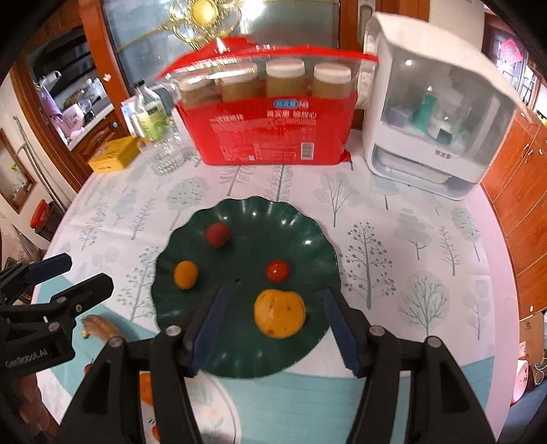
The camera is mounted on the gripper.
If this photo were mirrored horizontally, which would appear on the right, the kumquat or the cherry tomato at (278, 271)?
the kumquat
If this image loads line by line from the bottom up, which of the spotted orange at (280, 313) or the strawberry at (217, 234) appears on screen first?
the spotted orange
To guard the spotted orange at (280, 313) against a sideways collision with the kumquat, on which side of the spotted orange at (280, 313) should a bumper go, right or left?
left
